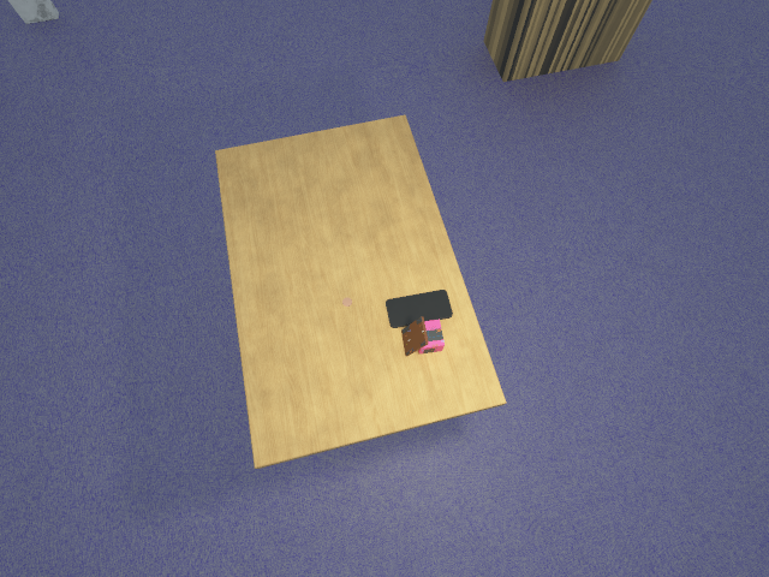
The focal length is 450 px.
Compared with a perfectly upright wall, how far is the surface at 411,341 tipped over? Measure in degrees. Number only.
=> 28
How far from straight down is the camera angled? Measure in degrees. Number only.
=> 24
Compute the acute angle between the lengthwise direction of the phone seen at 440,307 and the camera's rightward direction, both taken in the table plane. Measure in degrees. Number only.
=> 11
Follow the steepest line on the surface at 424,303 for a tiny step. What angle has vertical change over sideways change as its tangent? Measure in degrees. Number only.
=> 0
